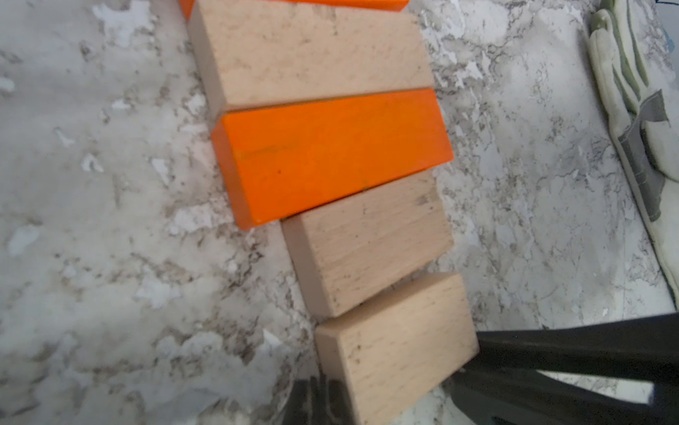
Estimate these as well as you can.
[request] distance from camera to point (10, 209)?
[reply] Roughly 6.4 cm.
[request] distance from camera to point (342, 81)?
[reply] Roughly 10.6 cm.
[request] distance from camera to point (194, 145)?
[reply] Roughly 8.9 cm.
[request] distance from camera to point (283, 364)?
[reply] Roughly 9.7 cm.
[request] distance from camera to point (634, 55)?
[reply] Roughly 33.0 cm.
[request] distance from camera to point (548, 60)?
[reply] Roughly 24.0 cm.
